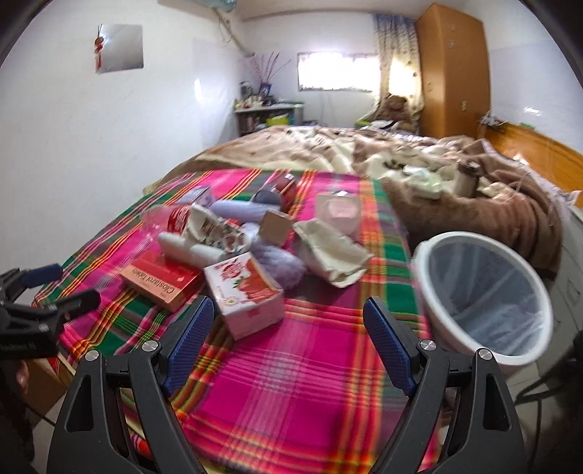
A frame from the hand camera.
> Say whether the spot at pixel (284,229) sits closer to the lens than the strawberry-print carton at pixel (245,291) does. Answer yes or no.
No
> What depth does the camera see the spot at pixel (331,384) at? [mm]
139
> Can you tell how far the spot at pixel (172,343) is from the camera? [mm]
74
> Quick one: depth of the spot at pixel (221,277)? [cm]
19.7
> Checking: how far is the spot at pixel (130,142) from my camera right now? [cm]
108.4
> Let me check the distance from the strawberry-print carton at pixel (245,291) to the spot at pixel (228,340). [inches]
1.9
